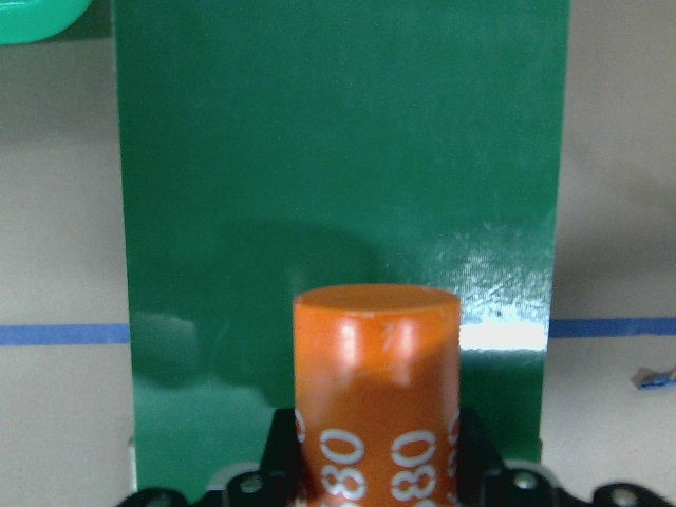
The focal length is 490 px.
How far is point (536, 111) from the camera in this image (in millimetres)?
169

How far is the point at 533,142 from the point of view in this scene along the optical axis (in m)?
0.17

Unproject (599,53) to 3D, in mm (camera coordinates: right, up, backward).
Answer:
(128, 100, -243)

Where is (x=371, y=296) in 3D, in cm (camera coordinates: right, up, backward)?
(0.8, -1.2, -13.9)

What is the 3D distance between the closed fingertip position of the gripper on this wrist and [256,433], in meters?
0.05

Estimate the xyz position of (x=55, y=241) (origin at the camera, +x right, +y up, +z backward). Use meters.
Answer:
(-0.135, 0.005, -0.230)

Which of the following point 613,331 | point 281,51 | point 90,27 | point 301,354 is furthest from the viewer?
point 613,331

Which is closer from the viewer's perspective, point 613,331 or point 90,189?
point 90,189

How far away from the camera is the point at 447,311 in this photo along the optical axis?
12.7 cm

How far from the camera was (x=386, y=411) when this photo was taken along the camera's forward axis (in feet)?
0.40

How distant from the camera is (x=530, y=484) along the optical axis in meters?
0.11

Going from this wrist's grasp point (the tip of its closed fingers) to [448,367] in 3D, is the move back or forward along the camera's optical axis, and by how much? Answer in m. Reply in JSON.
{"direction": "back", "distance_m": 0.032}

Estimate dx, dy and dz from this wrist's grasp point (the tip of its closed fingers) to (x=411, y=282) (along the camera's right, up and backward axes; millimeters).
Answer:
(12, 48, -13)

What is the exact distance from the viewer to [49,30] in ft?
0.61

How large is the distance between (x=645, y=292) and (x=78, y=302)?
11.47 inches

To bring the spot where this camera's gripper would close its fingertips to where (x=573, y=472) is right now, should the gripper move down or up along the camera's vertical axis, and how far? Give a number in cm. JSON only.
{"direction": "down", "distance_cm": 6.5}

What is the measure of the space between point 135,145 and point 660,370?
0.936 feet

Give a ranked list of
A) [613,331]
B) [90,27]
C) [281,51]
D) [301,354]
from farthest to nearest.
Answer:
[613,331], [90,27], [281,51], [301,354]

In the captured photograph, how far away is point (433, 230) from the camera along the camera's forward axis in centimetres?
17.2

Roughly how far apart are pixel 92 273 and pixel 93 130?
0.219 ft

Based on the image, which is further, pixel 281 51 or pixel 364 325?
pixel 281 51

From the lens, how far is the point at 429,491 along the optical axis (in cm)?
12.6

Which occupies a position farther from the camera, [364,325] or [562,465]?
[562,465]

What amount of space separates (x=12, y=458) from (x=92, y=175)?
14.7 centimetres

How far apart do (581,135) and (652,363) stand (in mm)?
132

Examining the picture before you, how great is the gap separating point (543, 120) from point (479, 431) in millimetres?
106

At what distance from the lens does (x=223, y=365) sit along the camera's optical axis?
0.560ft
